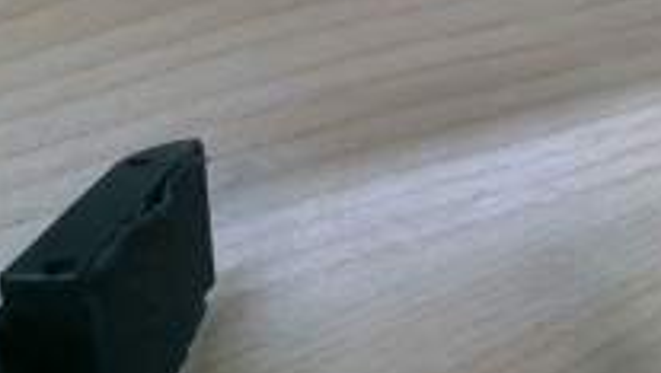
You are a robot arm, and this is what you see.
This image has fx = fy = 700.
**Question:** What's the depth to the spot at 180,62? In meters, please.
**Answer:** 0.133 m.

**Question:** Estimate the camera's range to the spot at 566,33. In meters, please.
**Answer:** 0.137 m.

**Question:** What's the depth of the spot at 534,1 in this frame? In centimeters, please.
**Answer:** 14.1 cm.

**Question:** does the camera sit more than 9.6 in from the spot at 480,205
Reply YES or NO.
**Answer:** NO.

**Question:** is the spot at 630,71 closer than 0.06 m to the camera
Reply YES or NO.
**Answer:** NO.

